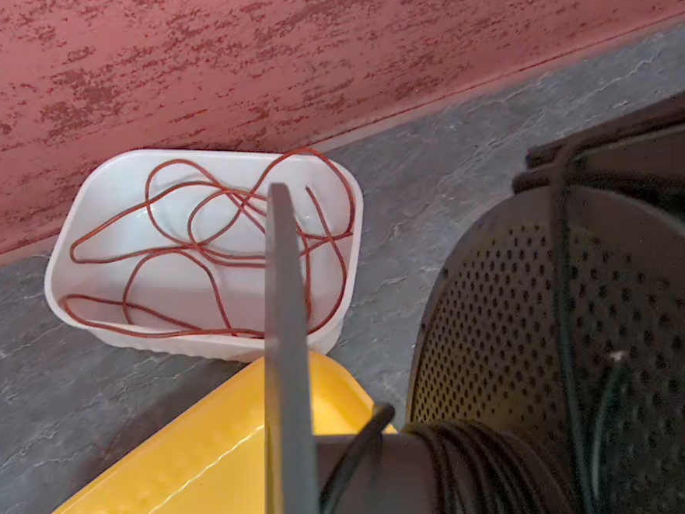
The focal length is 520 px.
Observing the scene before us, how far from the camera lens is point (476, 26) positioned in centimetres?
52.7

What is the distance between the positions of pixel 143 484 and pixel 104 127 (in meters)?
0.286

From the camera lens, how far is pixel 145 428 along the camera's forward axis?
39.4 centimetres

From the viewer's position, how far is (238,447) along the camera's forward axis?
37.7 cm

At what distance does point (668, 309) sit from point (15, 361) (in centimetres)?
48.6

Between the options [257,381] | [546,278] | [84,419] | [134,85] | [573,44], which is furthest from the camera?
[573,44]

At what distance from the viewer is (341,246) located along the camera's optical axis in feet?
1.468

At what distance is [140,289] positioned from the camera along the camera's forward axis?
454mm

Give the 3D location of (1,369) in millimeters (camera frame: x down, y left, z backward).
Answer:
(93, 301, -427)

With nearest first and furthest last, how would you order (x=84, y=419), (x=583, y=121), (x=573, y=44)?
1. (x=84, y=419)
2. (x=583, y=121)
3. (x=573, y=44)

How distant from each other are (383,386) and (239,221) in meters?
0.190

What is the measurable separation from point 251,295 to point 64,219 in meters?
0.219

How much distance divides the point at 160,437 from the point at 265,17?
314mm

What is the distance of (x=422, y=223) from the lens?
48.3cm

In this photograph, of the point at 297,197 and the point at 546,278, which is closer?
the point at 546,278

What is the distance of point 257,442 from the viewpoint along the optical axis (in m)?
0.379

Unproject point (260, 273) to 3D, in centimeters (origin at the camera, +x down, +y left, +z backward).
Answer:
(1.5, 7.5, -46.0)

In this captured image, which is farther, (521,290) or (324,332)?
(324,332)

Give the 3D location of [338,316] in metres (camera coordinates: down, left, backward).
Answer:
(0.040, 0.004, -0.366)

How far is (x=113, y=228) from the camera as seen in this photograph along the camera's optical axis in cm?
45.3

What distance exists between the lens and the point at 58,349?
434 mm

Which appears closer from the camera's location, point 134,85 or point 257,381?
point 257,381

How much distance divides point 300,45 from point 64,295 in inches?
11.00
